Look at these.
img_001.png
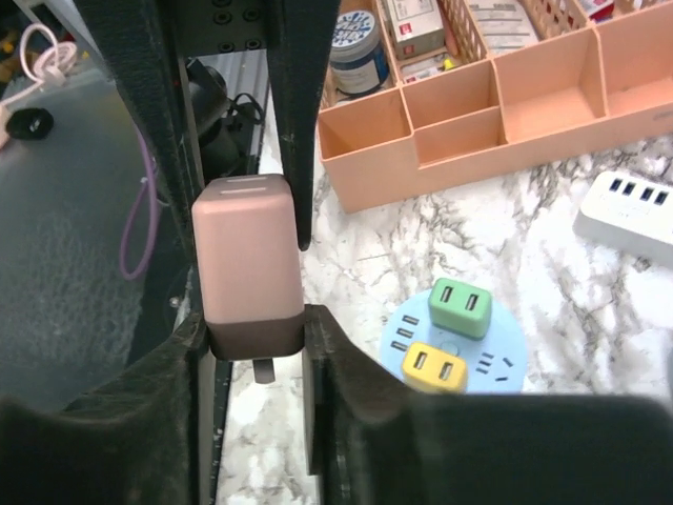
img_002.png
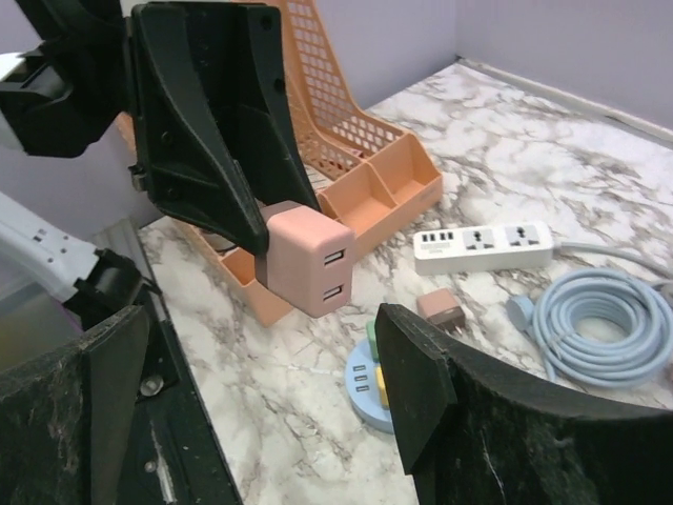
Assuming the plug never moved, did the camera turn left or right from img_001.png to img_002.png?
right
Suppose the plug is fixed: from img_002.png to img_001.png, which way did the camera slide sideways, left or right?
left
